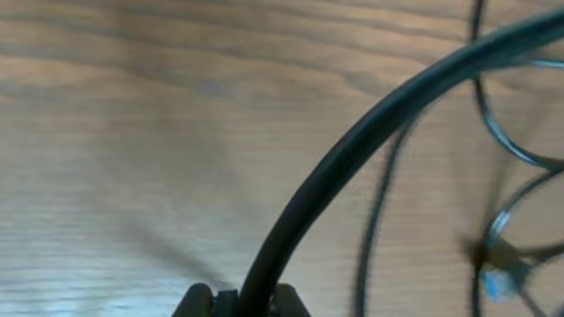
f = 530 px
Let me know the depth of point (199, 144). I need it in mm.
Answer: Depth: 252 mm.
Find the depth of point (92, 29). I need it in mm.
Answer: Roughly 241 mm.
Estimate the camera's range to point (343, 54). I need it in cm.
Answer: Maybe 27.3 cm.
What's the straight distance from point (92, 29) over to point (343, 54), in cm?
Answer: approx 12.6 cm
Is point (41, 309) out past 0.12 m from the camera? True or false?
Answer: True.
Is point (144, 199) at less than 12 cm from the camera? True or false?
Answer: False.
